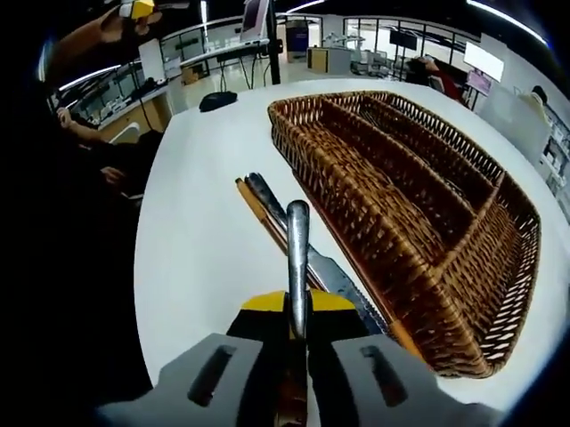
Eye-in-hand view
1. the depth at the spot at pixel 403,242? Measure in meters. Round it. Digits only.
0.09
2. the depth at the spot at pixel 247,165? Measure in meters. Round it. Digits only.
0.22
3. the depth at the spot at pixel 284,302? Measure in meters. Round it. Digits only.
0.09
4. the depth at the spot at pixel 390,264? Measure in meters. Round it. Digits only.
0.10
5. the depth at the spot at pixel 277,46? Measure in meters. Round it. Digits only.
0.51
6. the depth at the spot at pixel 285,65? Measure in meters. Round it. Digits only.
5.35
